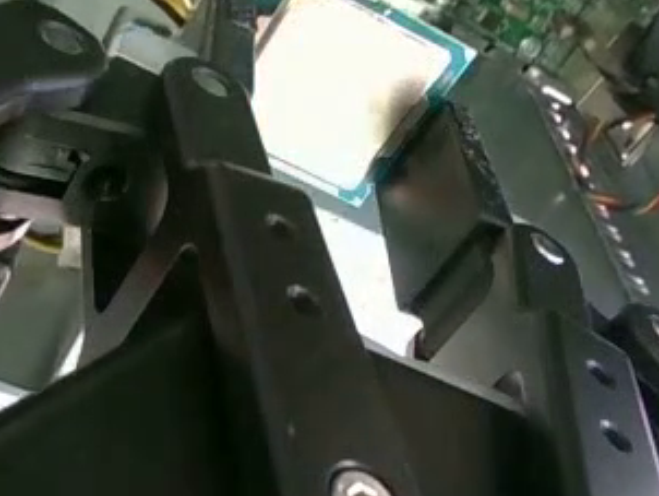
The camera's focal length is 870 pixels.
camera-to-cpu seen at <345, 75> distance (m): 0.146
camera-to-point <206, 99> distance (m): 0.107
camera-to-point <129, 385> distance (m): 0.072
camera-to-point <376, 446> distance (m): 0.071
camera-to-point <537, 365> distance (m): 0.098
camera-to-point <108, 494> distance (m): 0.064
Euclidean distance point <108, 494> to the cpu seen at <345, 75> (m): 0.097
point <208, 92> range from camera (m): 0.109
